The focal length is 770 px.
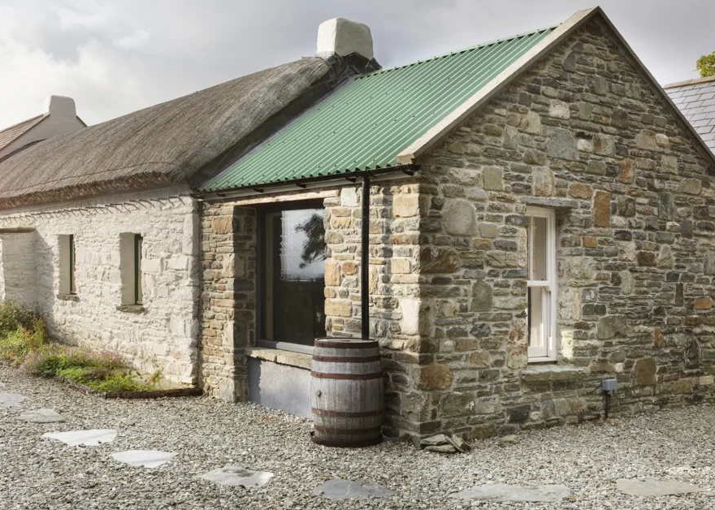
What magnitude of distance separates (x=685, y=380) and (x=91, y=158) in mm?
9868

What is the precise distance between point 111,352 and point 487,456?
673 centimetres

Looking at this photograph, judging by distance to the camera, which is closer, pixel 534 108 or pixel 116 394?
pixel 534 108

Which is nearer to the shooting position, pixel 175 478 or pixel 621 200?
pixel 175 478

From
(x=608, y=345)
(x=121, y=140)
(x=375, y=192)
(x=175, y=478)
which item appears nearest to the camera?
(x=175, y=478)

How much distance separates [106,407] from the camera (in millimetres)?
9267

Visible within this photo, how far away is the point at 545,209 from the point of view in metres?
8.67

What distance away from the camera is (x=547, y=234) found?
8784mm

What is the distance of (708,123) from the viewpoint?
41.3 ft

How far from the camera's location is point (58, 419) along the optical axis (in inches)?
334

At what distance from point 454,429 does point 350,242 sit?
6.97ft

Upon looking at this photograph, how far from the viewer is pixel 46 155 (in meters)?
16.4

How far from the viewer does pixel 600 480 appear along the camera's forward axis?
630 centimetres

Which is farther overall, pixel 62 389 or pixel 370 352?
pixel 62 389

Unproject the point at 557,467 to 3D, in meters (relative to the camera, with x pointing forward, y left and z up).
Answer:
(6.73, -1.73, -1.84)

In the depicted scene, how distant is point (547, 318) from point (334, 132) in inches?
132

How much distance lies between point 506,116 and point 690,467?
12.3ft

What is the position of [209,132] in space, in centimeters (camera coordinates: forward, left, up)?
(1040, 200, 165)

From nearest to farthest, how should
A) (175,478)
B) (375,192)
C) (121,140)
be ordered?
1. (175,478)
2. (375,192)
3. (121,140)

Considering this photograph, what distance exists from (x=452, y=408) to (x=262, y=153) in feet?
14.6

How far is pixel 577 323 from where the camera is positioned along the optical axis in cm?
872

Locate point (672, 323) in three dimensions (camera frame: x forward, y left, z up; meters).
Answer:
(9.83, -3.97, -0.87)

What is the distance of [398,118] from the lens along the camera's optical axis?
867 cm
